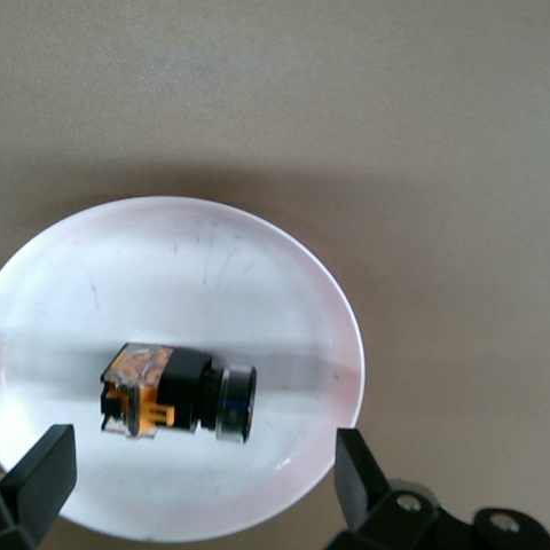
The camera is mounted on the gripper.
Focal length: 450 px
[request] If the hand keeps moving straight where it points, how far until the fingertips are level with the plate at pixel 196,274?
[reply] 53 mm
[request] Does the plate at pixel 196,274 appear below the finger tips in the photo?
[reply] no
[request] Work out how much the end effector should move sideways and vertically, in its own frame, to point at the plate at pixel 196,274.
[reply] 9 mm to the left, 55 mm up
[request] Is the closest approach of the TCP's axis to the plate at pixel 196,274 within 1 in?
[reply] no
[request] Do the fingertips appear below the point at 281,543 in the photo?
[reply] no
